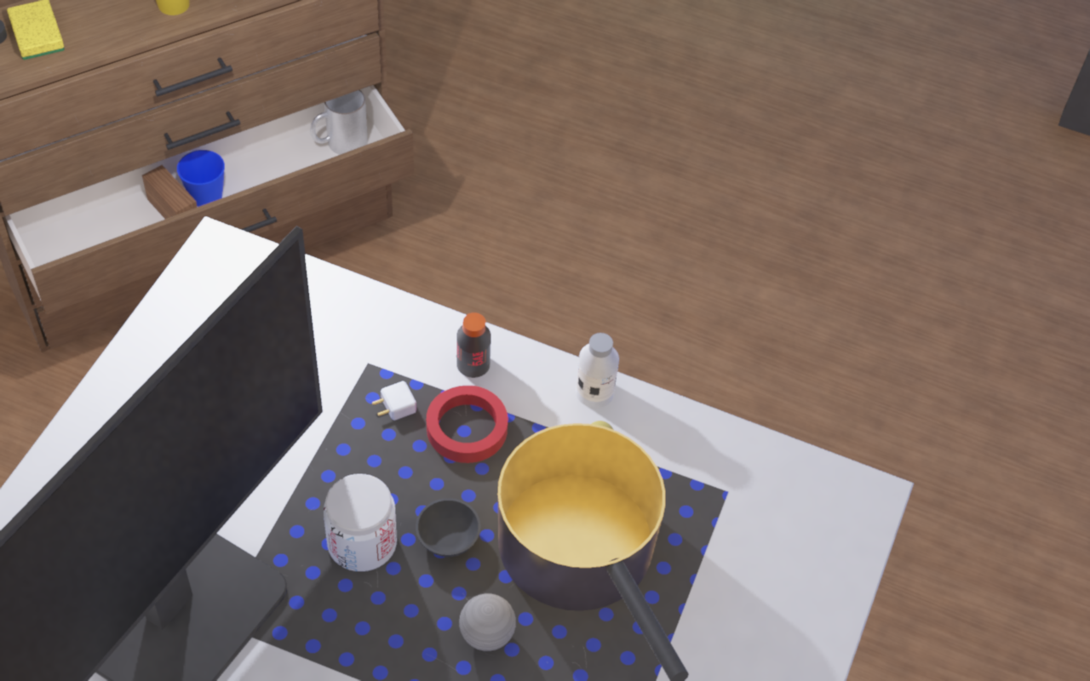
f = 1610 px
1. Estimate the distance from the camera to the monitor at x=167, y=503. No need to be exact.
1.7m.
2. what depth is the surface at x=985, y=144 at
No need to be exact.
3.6m.
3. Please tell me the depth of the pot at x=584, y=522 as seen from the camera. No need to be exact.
2.0m.
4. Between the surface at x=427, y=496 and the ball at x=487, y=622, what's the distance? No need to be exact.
0.2m.
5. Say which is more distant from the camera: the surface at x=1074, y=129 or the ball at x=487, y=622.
The surface at x=1074, y=129.
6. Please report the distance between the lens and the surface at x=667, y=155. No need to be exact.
3.6m.
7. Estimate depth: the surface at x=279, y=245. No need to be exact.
1.7m.
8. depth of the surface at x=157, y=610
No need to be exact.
1.9m.
